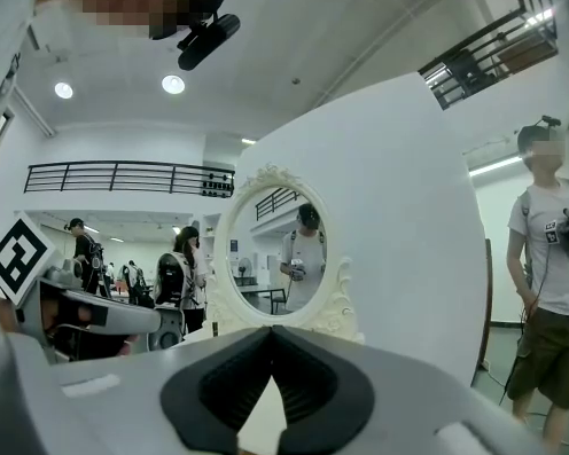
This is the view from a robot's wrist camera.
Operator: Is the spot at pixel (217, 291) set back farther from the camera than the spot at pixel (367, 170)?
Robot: Nope.
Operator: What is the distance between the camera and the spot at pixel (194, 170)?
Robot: Looks like 411.5 centimetres.
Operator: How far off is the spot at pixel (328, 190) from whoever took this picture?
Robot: It's about 105.0 centimetres away.
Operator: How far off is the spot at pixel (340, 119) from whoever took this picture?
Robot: Somewhere near 106.2 centimetres.
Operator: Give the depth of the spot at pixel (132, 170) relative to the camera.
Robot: Roughly 328.3 centimetres.
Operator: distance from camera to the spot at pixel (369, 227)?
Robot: It's about 78.9 centimetres away.
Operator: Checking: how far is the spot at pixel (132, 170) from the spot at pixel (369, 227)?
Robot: They're about 502.0 centimetres apart.
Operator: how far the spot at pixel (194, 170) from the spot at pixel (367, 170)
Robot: Straight line: 446.1 centimetres.
